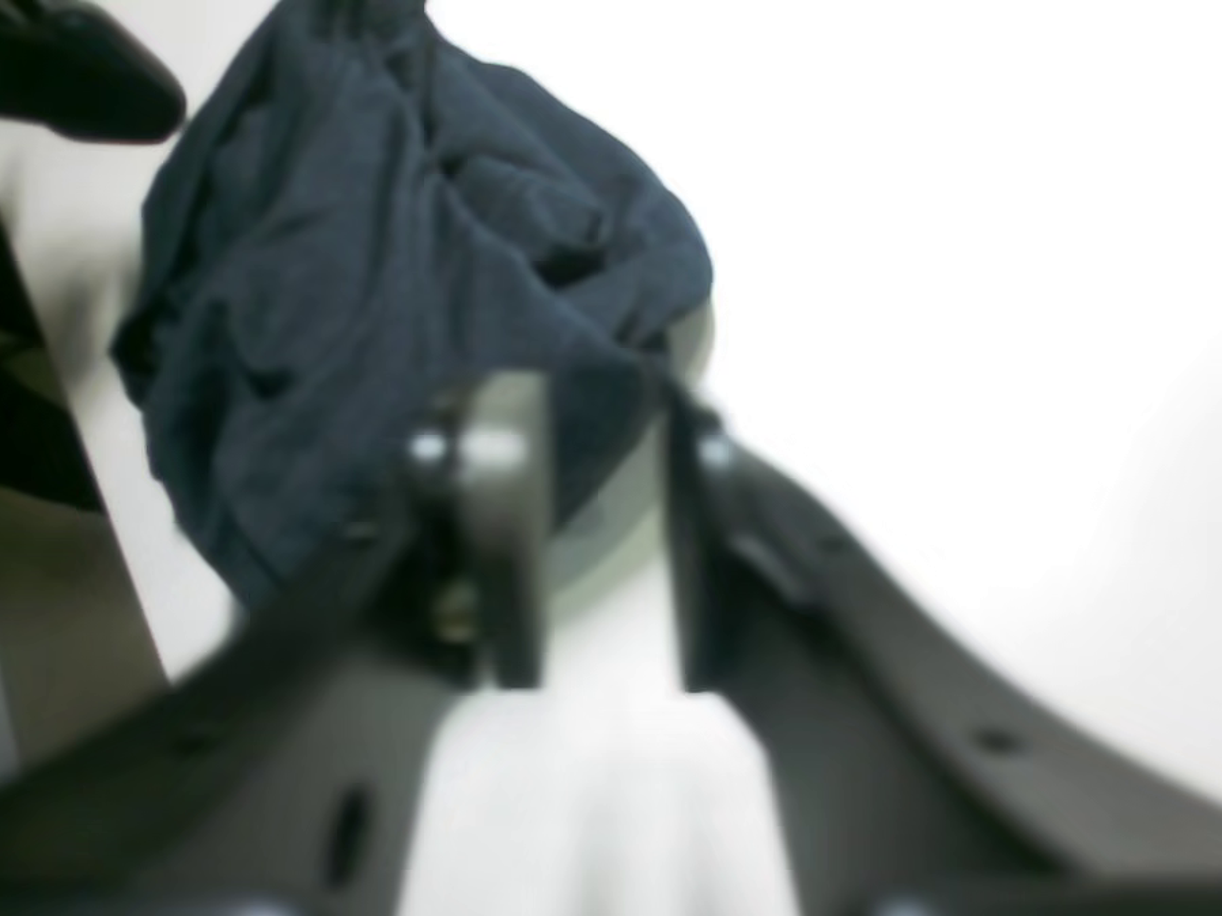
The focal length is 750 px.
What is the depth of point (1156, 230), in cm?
18.3
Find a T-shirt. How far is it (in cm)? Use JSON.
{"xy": [379, 271], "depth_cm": 18.0}
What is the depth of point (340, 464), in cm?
17.2
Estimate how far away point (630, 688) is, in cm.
20.6
